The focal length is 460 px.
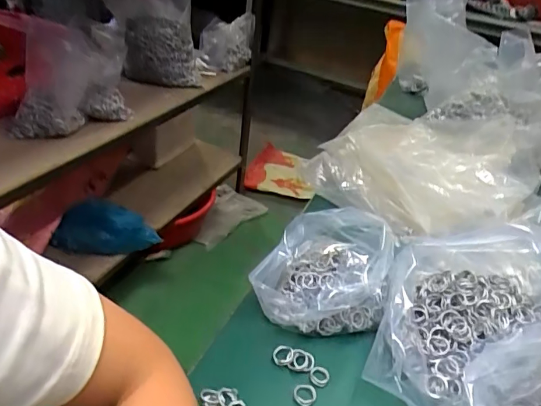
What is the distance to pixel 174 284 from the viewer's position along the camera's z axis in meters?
1.482

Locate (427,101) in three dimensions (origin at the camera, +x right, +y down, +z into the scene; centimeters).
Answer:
(37.3, -24.1, 109.8)

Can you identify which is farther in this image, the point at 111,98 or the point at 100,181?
the point at 100,181

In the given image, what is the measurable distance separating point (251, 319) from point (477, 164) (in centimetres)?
52.9

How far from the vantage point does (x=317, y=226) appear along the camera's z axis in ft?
1.745

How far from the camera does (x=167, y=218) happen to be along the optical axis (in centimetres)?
143.3

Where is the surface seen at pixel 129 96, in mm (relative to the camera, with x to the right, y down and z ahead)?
(-348, -263, 1139)

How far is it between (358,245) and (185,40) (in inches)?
33.84

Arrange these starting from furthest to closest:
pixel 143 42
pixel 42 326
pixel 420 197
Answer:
pixel 143 42, pixel 420 197, pixel 42 326

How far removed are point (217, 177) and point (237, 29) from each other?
0.510m

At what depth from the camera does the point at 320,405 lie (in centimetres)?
44.5

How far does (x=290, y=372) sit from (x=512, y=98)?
0.770 m

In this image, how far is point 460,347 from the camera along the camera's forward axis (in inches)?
18.32

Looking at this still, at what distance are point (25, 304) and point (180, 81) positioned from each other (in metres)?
1.072

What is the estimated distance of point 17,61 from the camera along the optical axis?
1.077 meters

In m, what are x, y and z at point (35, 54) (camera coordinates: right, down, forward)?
(-0.522, -0.330, 1.023)

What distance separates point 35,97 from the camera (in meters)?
1.001

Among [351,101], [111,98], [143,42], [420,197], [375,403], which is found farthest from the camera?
[351,101]

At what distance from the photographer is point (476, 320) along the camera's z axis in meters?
0.471

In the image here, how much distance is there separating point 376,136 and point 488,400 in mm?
642

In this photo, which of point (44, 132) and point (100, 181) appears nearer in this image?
point (44, 132)

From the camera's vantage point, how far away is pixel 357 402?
441mm
